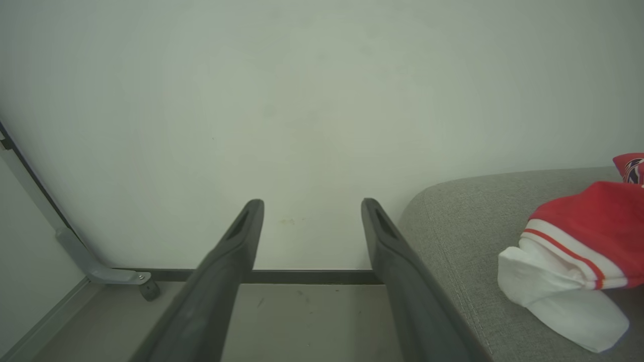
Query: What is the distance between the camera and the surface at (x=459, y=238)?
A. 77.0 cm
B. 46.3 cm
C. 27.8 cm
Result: C
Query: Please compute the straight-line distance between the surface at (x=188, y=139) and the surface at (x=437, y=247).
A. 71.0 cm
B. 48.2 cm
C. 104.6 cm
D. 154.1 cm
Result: B
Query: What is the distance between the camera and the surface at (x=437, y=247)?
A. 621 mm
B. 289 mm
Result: B
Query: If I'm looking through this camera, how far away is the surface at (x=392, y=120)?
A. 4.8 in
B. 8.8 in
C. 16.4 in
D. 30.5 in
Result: C
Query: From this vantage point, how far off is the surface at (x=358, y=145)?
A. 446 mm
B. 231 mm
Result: A
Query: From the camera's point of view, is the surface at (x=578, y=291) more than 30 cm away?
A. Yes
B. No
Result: B
